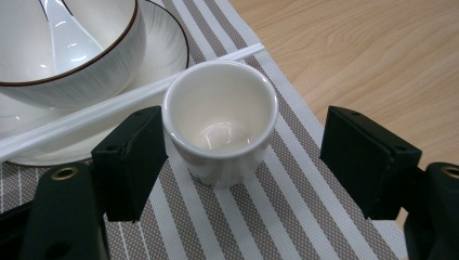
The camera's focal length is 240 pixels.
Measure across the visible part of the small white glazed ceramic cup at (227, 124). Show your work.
Actual span: about 6.2 cm
Opposite edges: (164, 101), (268, 140)
Span in the image = sqrt((268 - 164)^2 + (140 - 101)^2) = 111 px
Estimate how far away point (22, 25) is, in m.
0.179
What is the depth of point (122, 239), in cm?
16.1
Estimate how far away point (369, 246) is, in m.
0.157
